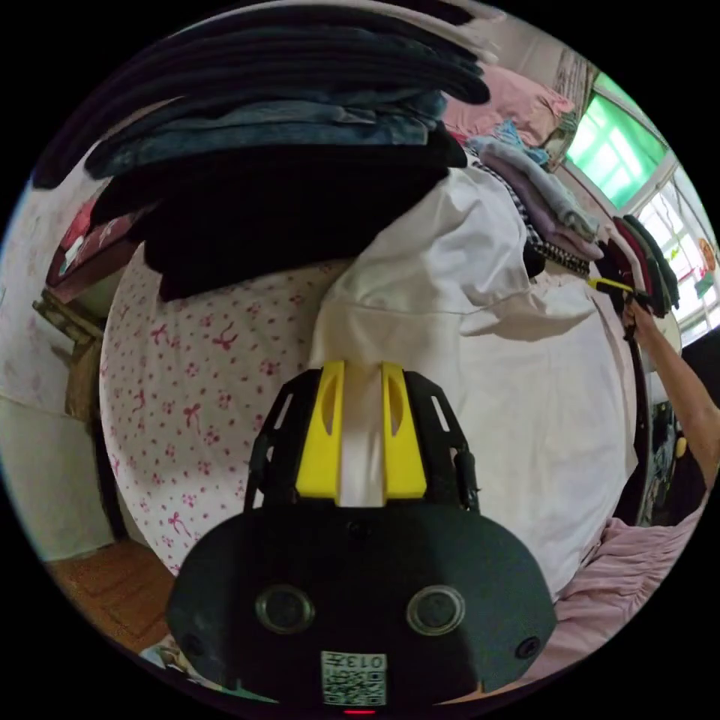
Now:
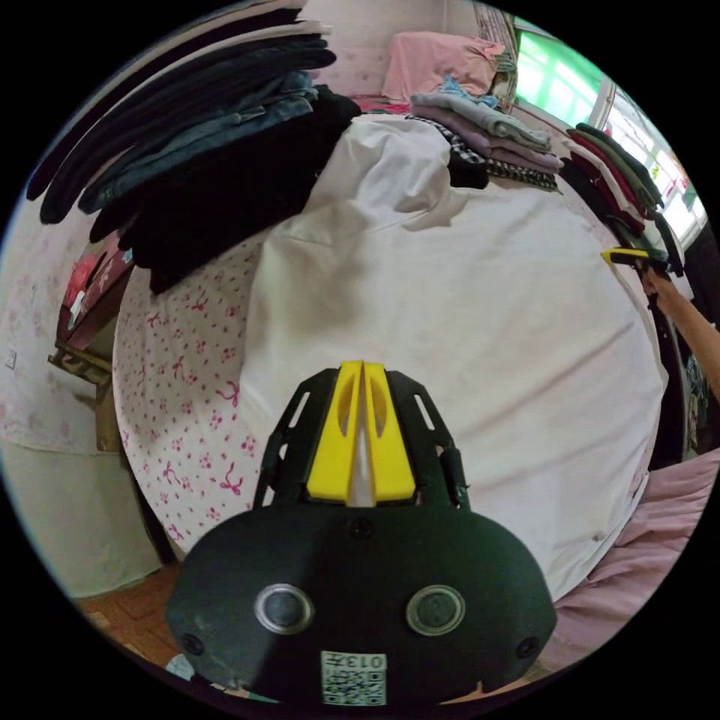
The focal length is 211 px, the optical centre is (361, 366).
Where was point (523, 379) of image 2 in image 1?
[525, 482]
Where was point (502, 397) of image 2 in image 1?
[506, 497]
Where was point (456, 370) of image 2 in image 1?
[480, 475]
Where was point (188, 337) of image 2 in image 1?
[206, 380]
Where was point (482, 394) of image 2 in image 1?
[493, 495]
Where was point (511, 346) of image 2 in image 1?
[523, 455]
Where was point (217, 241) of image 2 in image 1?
[257, 263]
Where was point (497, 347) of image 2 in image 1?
[514, 456]
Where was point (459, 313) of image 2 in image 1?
[495, 422]
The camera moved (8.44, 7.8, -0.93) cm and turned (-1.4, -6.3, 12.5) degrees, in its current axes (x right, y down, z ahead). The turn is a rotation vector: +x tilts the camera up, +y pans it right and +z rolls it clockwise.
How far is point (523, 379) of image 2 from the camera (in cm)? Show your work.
In image 1: (525, 482)
Lens distortion: too large to triangulate
Depth ~ 18.0 cm
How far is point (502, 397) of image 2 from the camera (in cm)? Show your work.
In image 1: (506, 497)
Lens distortion: too large to triangulate
Depth ~ 17.7 cm
